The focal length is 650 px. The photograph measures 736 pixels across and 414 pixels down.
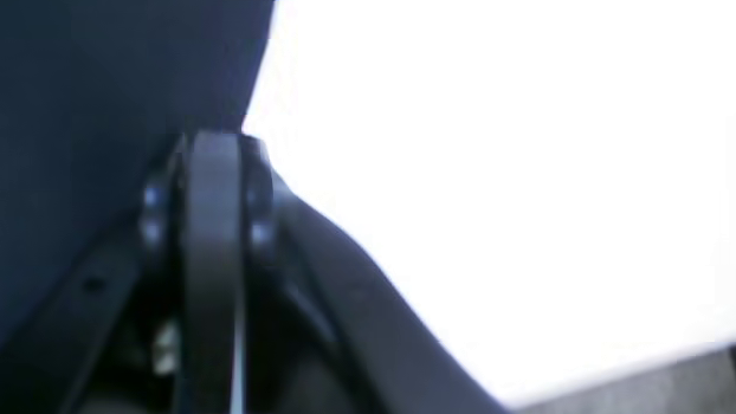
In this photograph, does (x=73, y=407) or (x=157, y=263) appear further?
(x=157, y=263)

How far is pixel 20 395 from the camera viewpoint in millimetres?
58

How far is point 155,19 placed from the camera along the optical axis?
0.150 m

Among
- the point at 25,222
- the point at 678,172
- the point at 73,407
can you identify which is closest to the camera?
the point at 73,407

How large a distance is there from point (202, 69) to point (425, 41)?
0.187ft

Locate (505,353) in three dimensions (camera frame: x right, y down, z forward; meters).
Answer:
(0.033, 0.037, 0.174)

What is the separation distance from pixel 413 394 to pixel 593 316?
0.125 metres

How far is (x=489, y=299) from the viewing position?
0.571 feet

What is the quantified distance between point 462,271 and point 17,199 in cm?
11.1

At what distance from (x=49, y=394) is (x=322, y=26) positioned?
0.127 metres

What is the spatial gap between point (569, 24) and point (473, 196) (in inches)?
1.97

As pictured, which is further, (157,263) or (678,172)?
(678,172)

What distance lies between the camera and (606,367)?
0.591ft

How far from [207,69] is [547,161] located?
0.089m

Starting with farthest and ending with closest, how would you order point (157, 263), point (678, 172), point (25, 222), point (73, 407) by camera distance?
point (678, 172) > point (25, 222) > point (157, 263) > point (73, 407)

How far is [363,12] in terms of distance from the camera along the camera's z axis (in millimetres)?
170

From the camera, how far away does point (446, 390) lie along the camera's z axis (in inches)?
2.64

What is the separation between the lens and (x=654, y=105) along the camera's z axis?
0.186 metres

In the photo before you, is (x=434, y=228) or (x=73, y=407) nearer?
(x=73, y=407)

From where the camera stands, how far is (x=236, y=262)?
0.287 feet

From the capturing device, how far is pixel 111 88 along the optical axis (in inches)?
5.68

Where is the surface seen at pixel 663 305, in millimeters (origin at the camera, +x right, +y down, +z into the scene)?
(73, 26, 184)

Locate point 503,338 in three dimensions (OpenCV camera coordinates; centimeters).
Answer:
(3.3, 3.4, 17.4)
